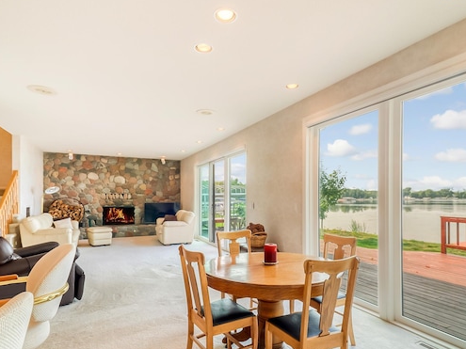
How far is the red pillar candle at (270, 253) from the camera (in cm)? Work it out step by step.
Endpoints: (270, 243), (270, 264)
Real size ≈ 17.5 cm
Size in the image = 264 - 243 = 21 px
Focal length ≈ 290 px
Distance = focal length × real size / size in the image = 290 × 17.5 / 21 = 241.7 cm
